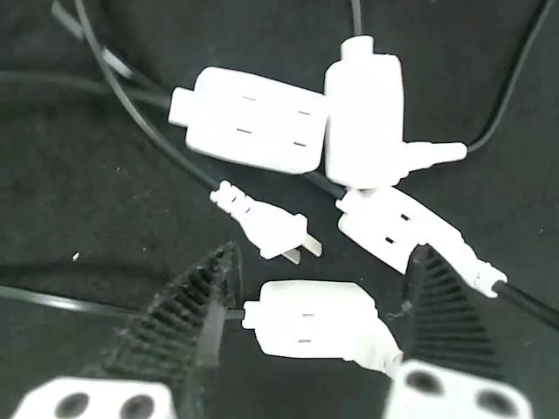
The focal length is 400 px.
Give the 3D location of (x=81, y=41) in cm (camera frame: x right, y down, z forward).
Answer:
(-6.9, -5.8, 14.3)

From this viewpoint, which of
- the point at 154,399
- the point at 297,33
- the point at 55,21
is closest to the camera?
the point at 154,399

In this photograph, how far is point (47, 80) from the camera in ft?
0.469

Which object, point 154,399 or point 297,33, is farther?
point 297,33

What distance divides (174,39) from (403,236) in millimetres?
123

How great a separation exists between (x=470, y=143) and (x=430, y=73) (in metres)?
0.042

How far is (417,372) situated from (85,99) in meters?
0.140

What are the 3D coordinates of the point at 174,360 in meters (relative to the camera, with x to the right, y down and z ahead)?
(-0.022, 0.034, 0.086)

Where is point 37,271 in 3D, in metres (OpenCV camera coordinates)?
(-0.093, 0.027, 0.156)

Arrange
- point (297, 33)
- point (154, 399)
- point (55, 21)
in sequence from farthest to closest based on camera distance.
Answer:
point (297, 33) > point (55, 21) > point (154, 399)

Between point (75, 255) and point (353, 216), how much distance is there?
0.115m

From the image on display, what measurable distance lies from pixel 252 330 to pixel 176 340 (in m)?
0.104

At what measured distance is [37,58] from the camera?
0.141 metres

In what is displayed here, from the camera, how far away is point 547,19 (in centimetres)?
18.8

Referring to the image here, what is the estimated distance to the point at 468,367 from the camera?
80mm

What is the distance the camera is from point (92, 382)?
0.077 m

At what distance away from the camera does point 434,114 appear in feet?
0.606

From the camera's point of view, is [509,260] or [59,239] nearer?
[59,239]

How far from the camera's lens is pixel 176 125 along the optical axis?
159 millimetres

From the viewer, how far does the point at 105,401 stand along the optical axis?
0.073m

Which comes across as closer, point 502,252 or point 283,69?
point 283,69

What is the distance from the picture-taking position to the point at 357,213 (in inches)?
6.67

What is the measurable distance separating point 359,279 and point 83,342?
0.128m
